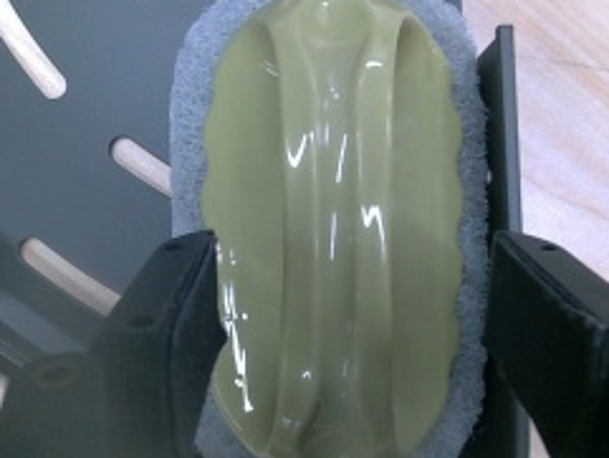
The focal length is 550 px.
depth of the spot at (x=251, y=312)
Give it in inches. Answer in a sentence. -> It's 4.3 inches away.
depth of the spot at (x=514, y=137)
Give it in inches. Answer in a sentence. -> It's 5.0 inches away.
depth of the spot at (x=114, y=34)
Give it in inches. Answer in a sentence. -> It's 6.4 inches away.
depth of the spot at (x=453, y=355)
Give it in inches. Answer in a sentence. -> It's 5.2 inches away.
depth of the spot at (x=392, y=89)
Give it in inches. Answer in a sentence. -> It's 4.4 inches away.
